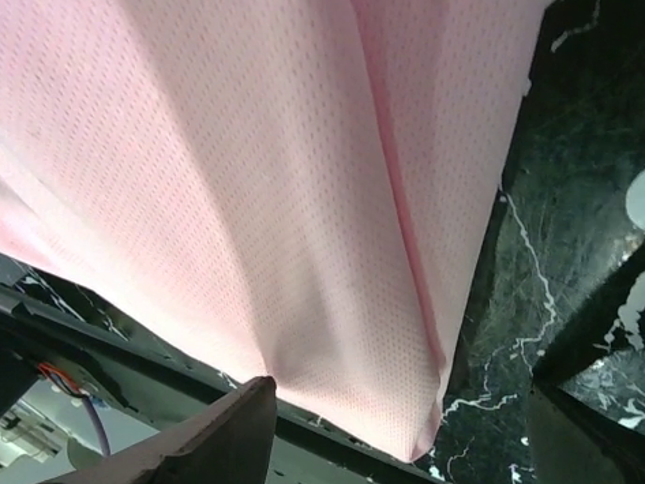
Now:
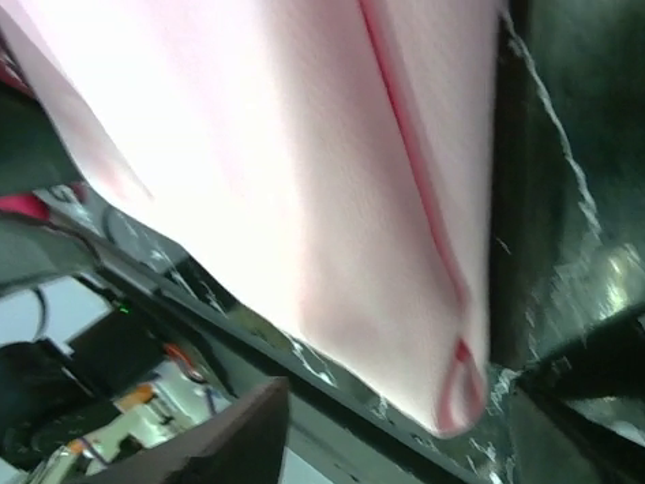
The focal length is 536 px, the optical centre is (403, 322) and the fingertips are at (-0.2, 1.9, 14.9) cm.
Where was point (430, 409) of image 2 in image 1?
[404, 445]
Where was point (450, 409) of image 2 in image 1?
[419, 442]
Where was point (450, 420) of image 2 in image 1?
[419, 450]
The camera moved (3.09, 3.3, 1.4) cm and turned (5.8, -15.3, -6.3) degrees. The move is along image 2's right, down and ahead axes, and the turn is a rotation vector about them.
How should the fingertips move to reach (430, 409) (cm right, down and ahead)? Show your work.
In image 1: (404, 445)
Lens distortion: small
Corrected for the turn = (404, 445) rotated by (-5.8, 15.3, 6.3) degrees = (535, 517)
Shift in y = 517 - 409 = 108 px
Pixels from centre = 517 - 322 = 195 px
Depth = (focal length * move down - pixels from centre * move ahead) / shift = (536 * 3.3 - 195 * 1.4) / 108 = (1768.8 - 273) / 108 = 1495.8 / 108 = 13.8 cm
Right of the camera = (x - centre x) * depth / focal length = (430 - 403) * 13.8 / 536 = 0.7 cm
Down from the camera = (y - centre y) * depth / focal length = (409 - 322) * 13.8 / 536 = 2.2 cm
From the fingertips = (right, down, depth) - fingertips = (0.7, 2.2, 13.8) - (-0.2, 1.9, 14.9) = (0.9, 0.3, -1.1) cm
Between the fingers? yes
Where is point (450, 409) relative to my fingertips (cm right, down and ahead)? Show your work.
In image 1: (419, 442)
Lens distortion: small
Corrected for the turn = (419, 442) rotated by (-5.8, 15.3, 6.3) degrees = (552, 517)
Shift in y = 517 - 409 = 108 px
Pixels from centre = 517 - 322 = 195 px
Depth = (focal length * move down - pixels from centre * move ahead) / shift = (536 * 3.3 - 195 * 1.4) / 108 = (1768.8 - 273) / 108 = 1495.8 / 108 = 13.8 cm
Right of the camera = (x - centre x) * depth / focal length = (450 - 403) * 13.8 / 536 = 1.2 cm
Down from the camera = (y - centre y) * depth / focal length = (409 - 322) * 13.8 / 536 = 2.2 cm
From the fingertips = (right, down, depth) - fingertips = (1.2, 2.2, 13.8) - (-0.2, 1.9, 14.9) = (1.4, 0.3, -1.1) cm
Between the fingers? yes
